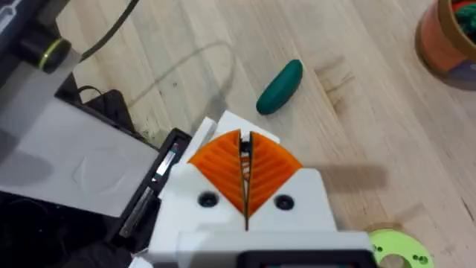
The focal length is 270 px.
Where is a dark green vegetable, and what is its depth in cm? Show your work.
Location: (280, 88)
Opposite edges: (260, 114), (302, 63)
Size in the image = sqrt((302 - 260)^2 + (114 - 63)^2) = 66 px
Actual size: about 9.1 cm
Depth = focal length * actual size / size in the image = 270 * 9.1 / 66 = 37.2 cm
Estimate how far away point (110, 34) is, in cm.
30.1
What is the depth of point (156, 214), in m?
0.224
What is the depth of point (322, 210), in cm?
11.0
